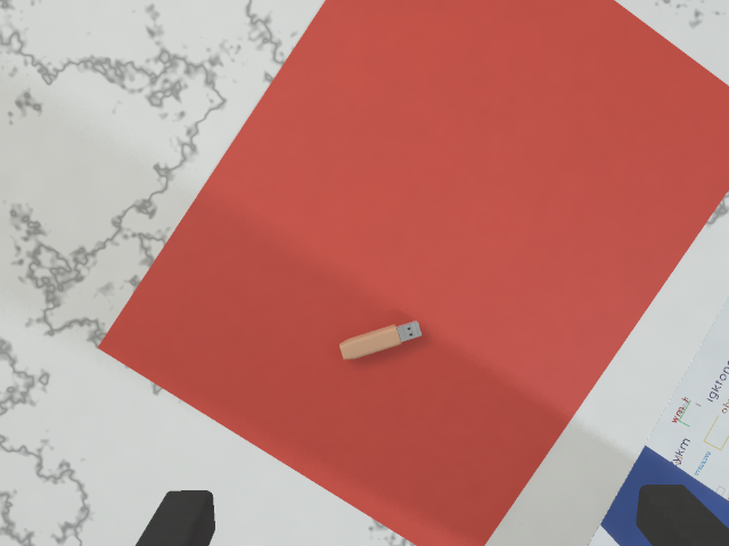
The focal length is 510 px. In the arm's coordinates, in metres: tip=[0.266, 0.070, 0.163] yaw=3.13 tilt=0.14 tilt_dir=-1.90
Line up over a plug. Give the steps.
Plug: pixel (378, 340)
Going straight down, the gripper lands at: (362, 314)
Offset right in the image ≈ 0.008 m
Offset up in the image ≈ -0.013 m
Image right, in the arm's axes = (cos(yaw), sin(yaw)) = (cos(3.13), sin(3.13)) = (-1.000, 0.012)
Image up, in the arm's axes = (-sin(yaw), cos(yaw)) = (-0.012, -1.000)
Move = offset right · image right + offset up · image up = 0.008 · (-1.000, 0.012) + (-0.013) · (-0.012, -1.000) = (-0.008, 0.013) m
Target = tip + move = (0.266, 0.070) + (-0.008, 0.013) = (0.258, 0.083) m
Distance to move = √((-0.008)² + 0.013²) = 0.015 m
Lined up before moving (within 0.02 m)? 0.015 < 0.02, so yes
